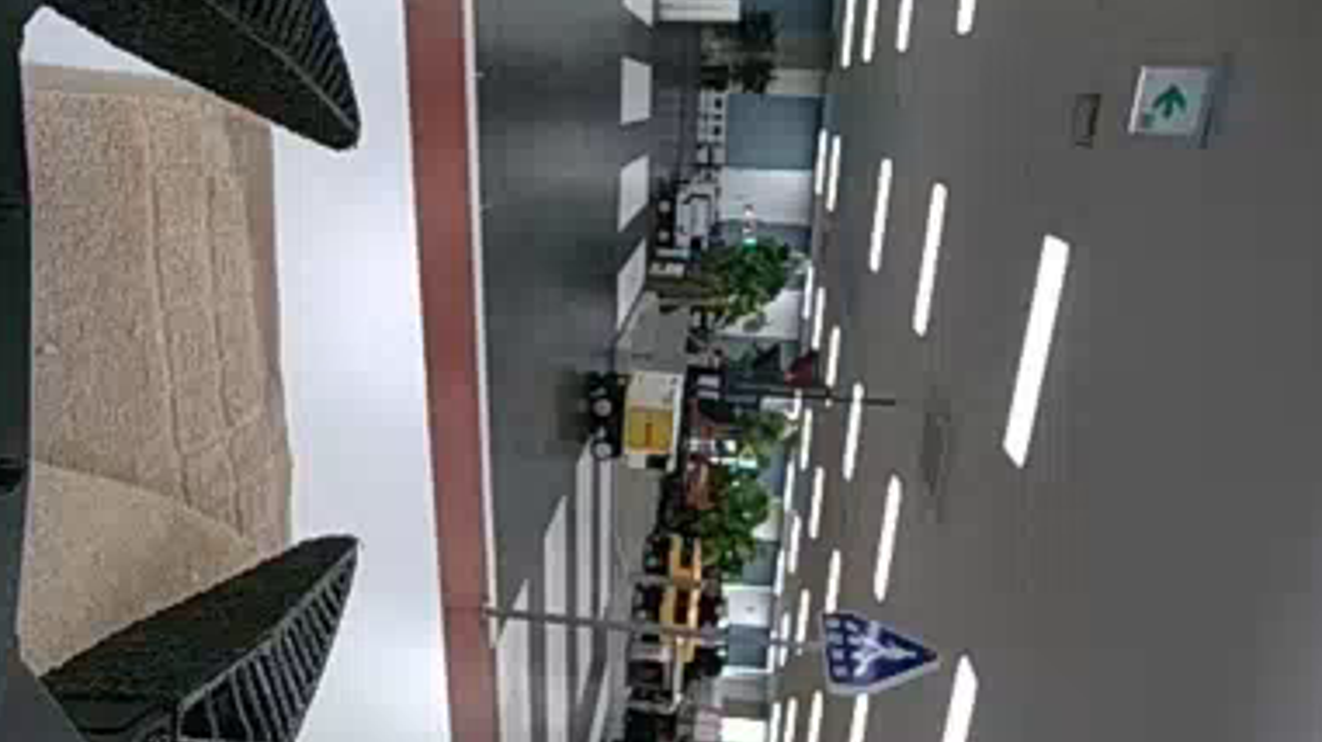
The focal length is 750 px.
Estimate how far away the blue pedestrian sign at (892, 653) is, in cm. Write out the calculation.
Physical span ≈ 48.7 cm
Edge pixels: (824, 653), (935, 653)
Span in the image = 935 − 824 = 111 px
Distance from the camera = focal length × physical span ÷ span in the image = 750 × 48.7 ÷ 111 = 329.1 cm
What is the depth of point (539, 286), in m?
4.167
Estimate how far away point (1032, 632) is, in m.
3.845
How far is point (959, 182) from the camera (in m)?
5.704
